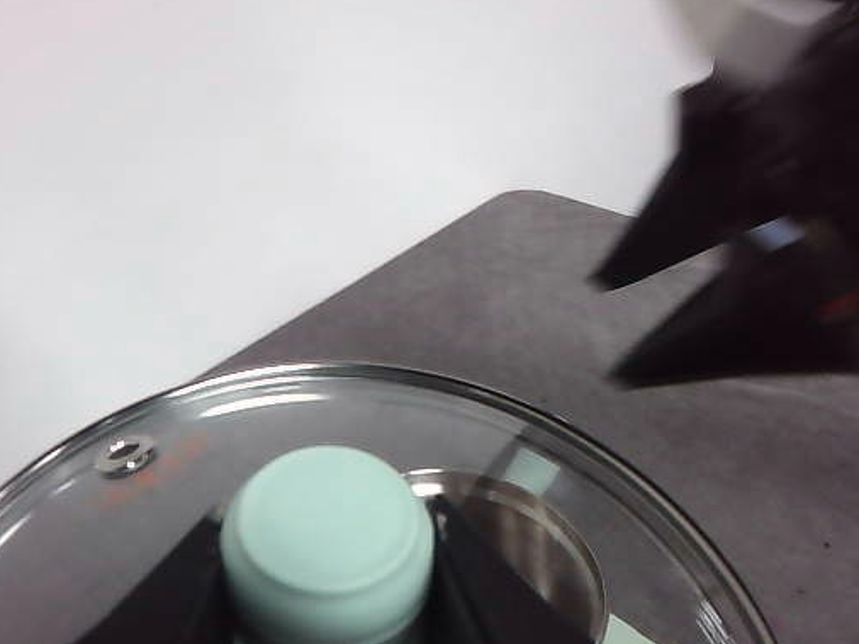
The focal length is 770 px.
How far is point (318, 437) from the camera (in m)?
0.176
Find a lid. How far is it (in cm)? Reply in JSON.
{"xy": [68, 537], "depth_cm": 15.6}
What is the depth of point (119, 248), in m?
0.677
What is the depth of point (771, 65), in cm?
20.0
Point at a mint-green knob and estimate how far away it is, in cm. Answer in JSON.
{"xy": [325, 532], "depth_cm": 10.4}
